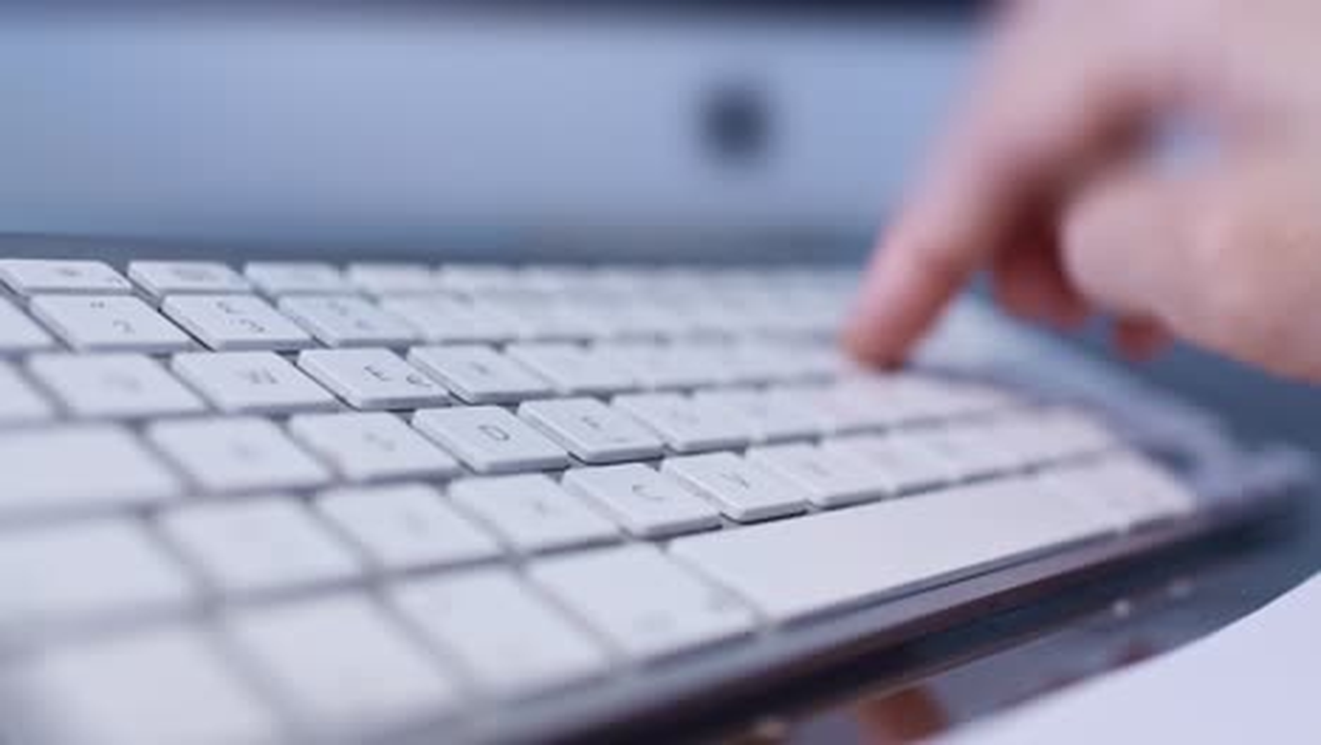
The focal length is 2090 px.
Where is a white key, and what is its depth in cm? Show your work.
Pixel: (884, 548)
Opposite edges: (676, 554), (1099, 520)
Apparent size = sqrt((1099 - 676)**2 + (554 - 520)**2) = 424 px
Physical size ~ 6.6 cm
Depth = focal length * physical size / apparent size = 2090 * 6.6 / 424 = 32.5 cm
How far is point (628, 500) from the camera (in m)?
0.31
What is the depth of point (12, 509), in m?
0.26
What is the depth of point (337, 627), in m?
0.26
